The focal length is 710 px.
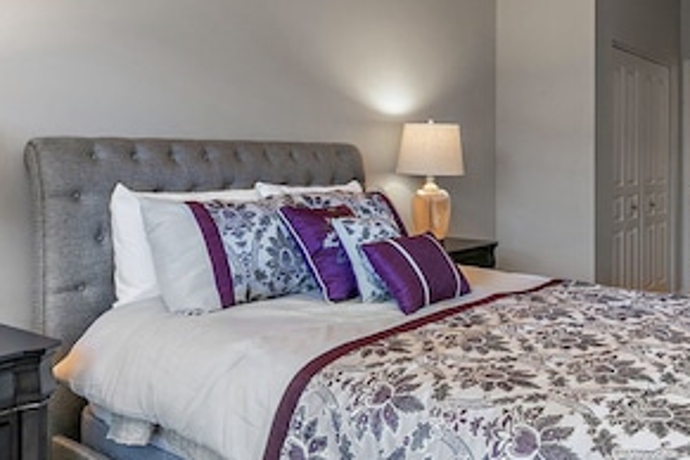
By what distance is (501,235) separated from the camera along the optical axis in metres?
4.81

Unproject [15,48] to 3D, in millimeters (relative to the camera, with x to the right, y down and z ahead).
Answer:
(-1087, -606, 2313)

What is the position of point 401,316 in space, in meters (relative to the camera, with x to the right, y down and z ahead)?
(0.18, 0.25, 2.17)

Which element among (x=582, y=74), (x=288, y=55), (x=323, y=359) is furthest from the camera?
(x=582, y=74)

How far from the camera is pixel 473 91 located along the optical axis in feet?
14.9

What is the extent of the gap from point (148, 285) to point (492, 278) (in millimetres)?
1281

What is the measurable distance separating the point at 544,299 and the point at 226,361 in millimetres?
1100

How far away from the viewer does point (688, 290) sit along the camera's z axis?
595cm

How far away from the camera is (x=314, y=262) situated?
235 centimetres

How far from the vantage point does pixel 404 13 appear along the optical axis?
154 inches

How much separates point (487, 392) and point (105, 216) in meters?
1.48

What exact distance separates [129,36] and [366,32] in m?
1.44

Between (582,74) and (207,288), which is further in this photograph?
(582,74)

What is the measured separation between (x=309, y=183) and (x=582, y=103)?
6.93 feet

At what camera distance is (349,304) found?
2.31 m

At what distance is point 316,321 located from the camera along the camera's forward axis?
6.81ft

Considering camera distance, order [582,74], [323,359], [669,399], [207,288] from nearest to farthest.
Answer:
[669,399]
[323,359]
[207,288]
[582,74]

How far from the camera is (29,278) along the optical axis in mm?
2402

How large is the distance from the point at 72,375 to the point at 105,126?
886 millimetres

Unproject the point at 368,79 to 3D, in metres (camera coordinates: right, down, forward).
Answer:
(0.13, -0.82, 3.72)

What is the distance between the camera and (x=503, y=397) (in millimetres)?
1466

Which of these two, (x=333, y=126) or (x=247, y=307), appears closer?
(x=247, y=307)
